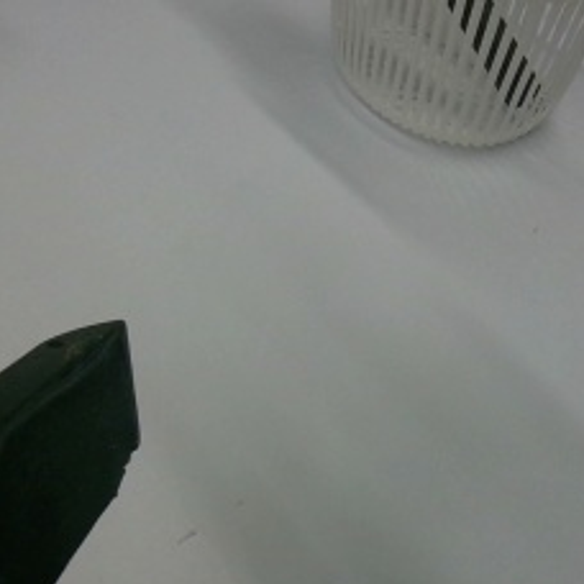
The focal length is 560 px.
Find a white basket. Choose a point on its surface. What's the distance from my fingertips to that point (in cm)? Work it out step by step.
Where the fingertips would meet: at (401, 339), depth ≈ 11.2 cm
White basket: at (459, 67), depth ≈ 23.8 cm
Forward = object depth - fingertip depth = 23.8 - 11.2 = 12.6 cm
Right of the fingertips ≈ 3.5 cm
Down from the fingertips ≈ -10.9 cm
Total distance = sqrt(forward^2 + right^2 + down^2) = sqrt(12.6^2 + 3.5^2 + (-10.9)^2) = 17.0 cm
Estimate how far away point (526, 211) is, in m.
0.262
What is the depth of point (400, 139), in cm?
28.0
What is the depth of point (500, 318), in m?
0.231
